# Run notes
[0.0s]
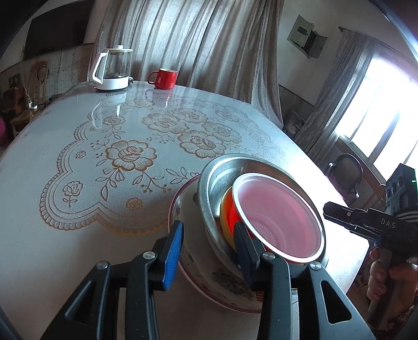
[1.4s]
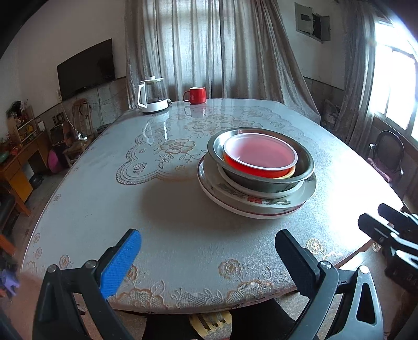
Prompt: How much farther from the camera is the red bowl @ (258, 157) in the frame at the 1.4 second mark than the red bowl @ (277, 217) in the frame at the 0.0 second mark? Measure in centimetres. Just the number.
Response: 8.2

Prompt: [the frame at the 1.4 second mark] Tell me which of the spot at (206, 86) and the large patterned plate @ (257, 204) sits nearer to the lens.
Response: large patterned plate @ (257, 204)

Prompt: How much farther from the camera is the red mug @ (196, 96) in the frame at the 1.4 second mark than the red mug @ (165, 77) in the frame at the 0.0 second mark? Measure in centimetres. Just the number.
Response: 19.8

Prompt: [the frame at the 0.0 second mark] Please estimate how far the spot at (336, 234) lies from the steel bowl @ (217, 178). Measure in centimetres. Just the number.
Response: 34.4

